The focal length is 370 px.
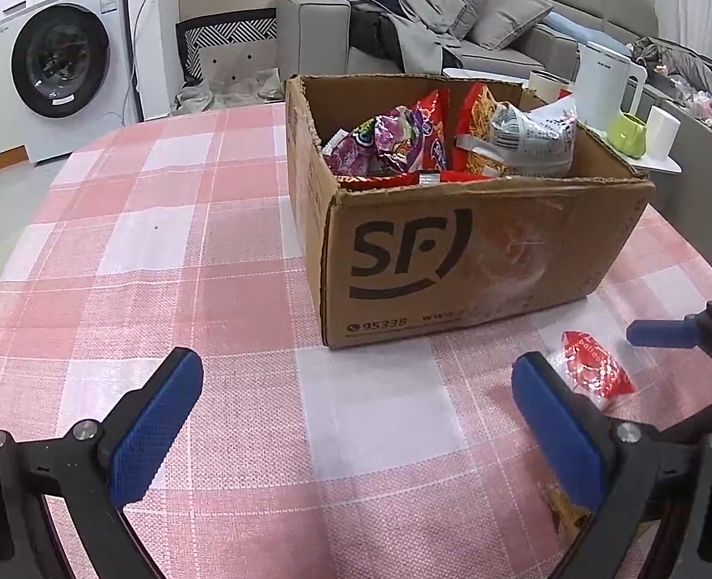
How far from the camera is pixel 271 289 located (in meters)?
0.272

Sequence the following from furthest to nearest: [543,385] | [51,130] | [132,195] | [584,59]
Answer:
[51,130], [584,59], [132,195], [543,385]

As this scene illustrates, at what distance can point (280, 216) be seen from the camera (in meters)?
0.330

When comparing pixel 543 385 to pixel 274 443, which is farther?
pixel 274 443

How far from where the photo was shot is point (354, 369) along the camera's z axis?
23.2cm

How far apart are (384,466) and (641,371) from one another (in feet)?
0.638

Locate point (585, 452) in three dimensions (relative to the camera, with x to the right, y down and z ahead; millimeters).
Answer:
(50, 38, 65)

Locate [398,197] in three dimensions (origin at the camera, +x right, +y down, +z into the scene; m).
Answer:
(0.018, -0.039, 0.153)

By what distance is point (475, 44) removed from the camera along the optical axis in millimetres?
1542

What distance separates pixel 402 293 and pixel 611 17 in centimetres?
345.7

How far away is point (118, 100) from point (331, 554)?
1.987m

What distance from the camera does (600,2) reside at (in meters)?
1.763

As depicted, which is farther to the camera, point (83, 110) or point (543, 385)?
point (83, 110)

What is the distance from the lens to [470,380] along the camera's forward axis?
226 mm

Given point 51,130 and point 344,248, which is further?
point 51,130

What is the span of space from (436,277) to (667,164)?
119.9cm

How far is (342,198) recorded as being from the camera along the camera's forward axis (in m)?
0.149

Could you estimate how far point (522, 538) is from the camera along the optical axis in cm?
15.6

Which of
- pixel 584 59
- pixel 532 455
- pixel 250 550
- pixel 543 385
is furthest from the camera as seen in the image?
pixel 584 59

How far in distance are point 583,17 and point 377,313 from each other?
3.102m

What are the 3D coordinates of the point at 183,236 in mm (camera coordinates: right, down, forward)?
(-155, -44, 303)

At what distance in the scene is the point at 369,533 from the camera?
163 mm

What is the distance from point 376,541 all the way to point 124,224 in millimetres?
339
